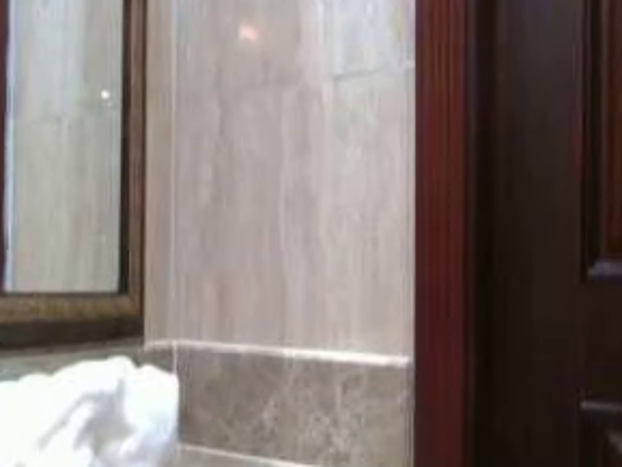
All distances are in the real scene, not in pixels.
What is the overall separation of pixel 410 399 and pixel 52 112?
69.5 centimetres

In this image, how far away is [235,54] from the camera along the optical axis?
1047mm

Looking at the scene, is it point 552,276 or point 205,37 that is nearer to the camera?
point 552,276

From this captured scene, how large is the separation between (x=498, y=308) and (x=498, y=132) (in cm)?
18.0

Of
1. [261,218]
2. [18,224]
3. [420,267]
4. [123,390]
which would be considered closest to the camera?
[123,390]

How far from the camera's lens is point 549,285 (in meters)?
0.950

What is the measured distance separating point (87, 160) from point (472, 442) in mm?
688

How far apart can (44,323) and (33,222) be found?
41.8cm

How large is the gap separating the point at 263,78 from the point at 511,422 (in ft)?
1.634

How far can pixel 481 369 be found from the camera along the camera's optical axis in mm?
911

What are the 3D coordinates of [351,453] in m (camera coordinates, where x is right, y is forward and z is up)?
(0.052, 0.918, -0.217)

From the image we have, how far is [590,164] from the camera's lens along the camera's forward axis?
94.3 cm

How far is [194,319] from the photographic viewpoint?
104.0 cm

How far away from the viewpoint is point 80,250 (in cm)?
113.0

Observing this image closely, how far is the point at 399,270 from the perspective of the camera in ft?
3.047

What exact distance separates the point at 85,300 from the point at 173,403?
0.239 m

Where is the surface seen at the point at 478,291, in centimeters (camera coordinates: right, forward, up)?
(21.1, 91.0, -5.6)

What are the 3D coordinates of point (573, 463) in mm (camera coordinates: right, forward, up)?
(338, 926, -225)

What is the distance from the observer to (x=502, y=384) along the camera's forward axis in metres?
0.965

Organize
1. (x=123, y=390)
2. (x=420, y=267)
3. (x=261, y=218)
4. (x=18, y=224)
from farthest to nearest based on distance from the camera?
(x=18, y=224), (x=261, y=218), (x=420, y=267), (x=123, y=390)

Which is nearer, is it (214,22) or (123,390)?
(123,390)

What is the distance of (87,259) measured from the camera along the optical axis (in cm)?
112.5

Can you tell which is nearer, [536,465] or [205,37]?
[536,465]
